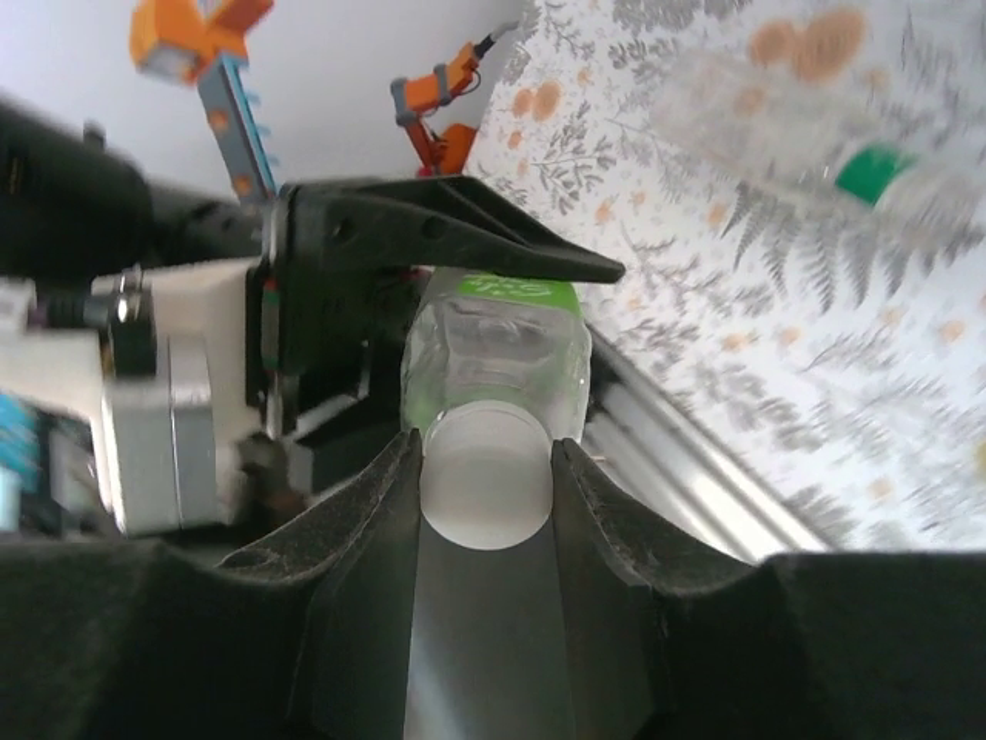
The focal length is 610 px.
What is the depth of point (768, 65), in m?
0.419
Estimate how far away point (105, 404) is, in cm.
13.8
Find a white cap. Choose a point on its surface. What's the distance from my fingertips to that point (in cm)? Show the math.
Where the fingertips would meet: at (488, 445), depth ~ 14.9 cm
White cap: at (487, 492), depth ~ 14.3 cm
Forward = object depth - fingertip depth = 14.3 - 14.9 = -0.6 cm
Right of the fingertips ~ 0.0 cm
Down from the fingertips ~ 1.0 cm
Straight-line distance = sqrt(forward**2 + right**2 + down**2) = sqrt((-0.6)**2 + 0.0**2 + 1.0**2) = 1.2 cm
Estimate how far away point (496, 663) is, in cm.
62.0
